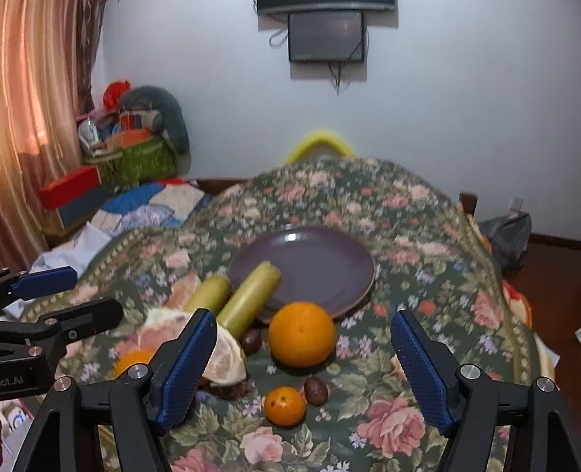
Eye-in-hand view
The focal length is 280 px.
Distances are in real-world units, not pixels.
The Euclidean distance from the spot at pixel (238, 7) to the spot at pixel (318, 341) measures 175.0 cm.
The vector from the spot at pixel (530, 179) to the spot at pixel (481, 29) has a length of 92.8 cm.
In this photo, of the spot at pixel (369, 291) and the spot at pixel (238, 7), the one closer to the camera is the spot at pixel (369, 291).
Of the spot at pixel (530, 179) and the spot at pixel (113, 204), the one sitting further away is the spot at pixel (530, 179).
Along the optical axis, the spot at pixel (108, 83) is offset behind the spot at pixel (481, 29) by 68.6 cm.
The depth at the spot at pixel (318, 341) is 23.7 cm.
